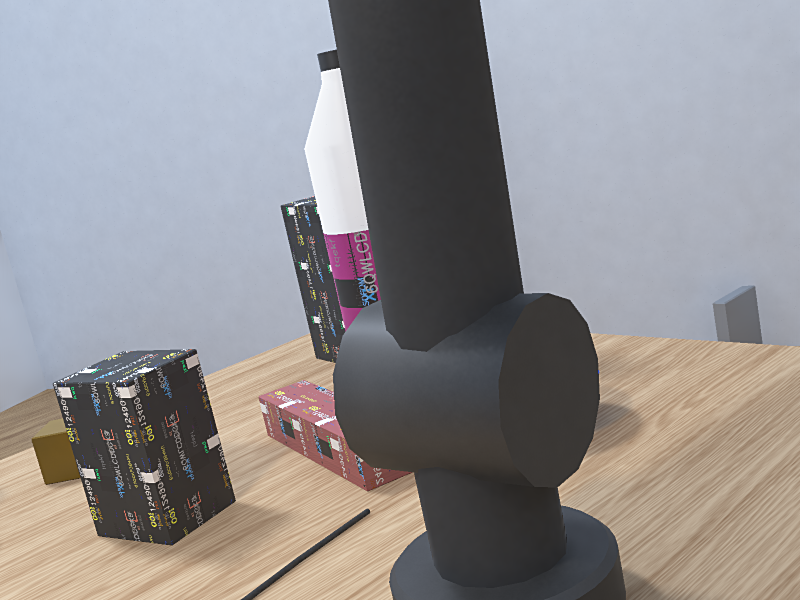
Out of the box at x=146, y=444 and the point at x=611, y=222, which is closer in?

the box at x=146, y=444

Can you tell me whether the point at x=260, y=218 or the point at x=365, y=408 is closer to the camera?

the point at x=365, y=408

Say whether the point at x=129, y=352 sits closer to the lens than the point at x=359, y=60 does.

no

